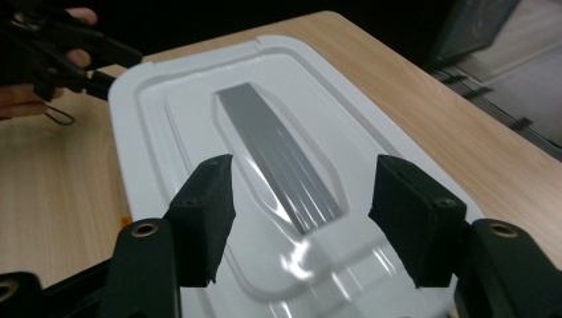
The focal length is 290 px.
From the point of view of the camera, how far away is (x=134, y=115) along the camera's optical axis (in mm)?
197

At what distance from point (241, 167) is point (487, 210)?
11.16 inches

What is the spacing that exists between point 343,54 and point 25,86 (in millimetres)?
430

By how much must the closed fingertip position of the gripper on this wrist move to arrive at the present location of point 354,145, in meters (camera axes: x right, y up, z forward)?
(0.043, 0.018, 0.087)

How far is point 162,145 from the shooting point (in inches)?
7.46

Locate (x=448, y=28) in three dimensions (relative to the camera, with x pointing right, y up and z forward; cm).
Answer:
(75.1, 58.3, 126.7)

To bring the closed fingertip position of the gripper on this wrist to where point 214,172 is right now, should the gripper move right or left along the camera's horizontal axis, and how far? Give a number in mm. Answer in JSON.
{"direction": "left", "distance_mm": 29}

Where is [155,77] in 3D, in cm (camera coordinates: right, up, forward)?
(-9.7, 6.4, 22.5)

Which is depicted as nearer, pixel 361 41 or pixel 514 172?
pixel 514 172

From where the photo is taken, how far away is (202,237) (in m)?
0.072

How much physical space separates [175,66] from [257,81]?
2.69 inches

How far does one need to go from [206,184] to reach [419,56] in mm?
1507

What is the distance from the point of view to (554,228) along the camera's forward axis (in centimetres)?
30.1

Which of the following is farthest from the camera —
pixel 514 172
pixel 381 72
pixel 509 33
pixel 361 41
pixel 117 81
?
pixel 509 33

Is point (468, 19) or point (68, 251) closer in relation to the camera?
point (68, 251)

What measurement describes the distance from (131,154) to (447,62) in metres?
1.780

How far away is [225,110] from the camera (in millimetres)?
214

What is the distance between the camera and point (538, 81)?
1.569 metres

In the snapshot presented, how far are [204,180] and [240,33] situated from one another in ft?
1.672

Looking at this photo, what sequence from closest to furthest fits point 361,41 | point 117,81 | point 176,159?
point 176,159
point 117,81
point 361,41

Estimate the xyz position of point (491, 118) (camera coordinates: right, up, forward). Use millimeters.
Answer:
(299, 58, 404)

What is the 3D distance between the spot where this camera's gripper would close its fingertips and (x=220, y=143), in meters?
0.100

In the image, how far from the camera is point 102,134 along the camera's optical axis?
36.1 centimetres

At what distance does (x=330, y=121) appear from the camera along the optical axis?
211 millimetres

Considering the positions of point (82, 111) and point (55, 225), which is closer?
point (55, 225)

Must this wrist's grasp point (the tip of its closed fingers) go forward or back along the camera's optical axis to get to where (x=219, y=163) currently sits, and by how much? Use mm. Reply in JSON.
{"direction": "back", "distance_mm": 20}

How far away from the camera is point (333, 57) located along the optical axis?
0.488 metres
